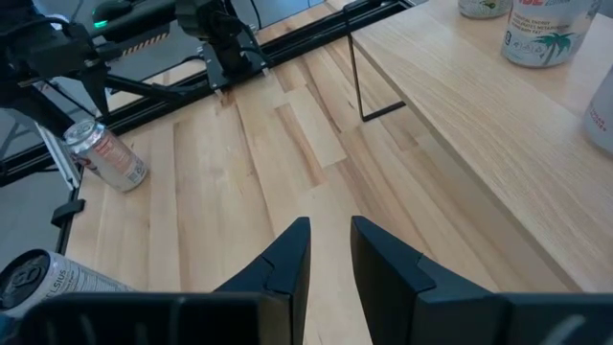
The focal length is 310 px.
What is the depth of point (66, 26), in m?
0.368
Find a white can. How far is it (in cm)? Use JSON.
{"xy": [550, 23], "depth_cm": 23.7}
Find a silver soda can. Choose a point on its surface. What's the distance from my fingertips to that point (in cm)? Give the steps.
Where the fingertips would meet: pixel (334, 227), depth: about 10.9 cm
Silver soda can: pixel (102, 153), depth: about 47.9 cm
Forward = object depth - fingertip depth = 47.9 - 10.9 = 37.0 cm
Right of the fingertips: about -32.2 cm
Down from the fingertips: about -5.1 cm
Distance = sqrt(forward^2 + right^2 + down^2) = sqrt(37.0^2 + (-32.2)^2 + (-5.1)^2) = 49.3 cm
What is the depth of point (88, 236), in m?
0.502
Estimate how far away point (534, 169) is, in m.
0.215
